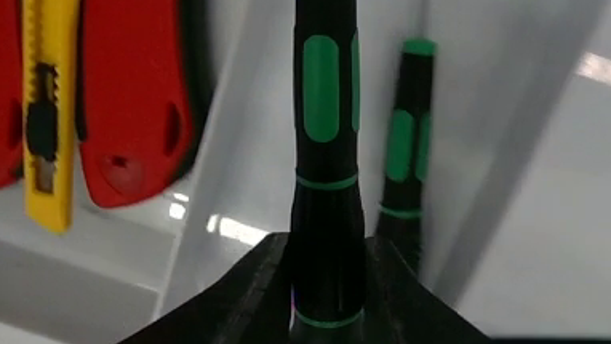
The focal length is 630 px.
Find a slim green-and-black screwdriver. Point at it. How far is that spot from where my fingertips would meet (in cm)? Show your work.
Where the fingertips would meet: at (325, 249), depth ≈ 14.9 cm
Slim green-and-black screwdriver: at (328, 224), depth ≈ 12.9 cm
Ahead = object depth − fingertip depth = 12.9 − 14.9 = -2.0 cm
Right of the fingertips ≈ 0.1 cm
Down from the fingertips ≈ -0.7 cm
Straight-line distance = √(ahead² + right² + down²) = √((-2.0)² + 0.1² + (-0.7)²) = 2.1 cm
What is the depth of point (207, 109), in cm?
18.2
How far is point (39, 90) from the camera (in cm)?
17.2
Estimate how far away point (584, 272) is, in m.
0.20
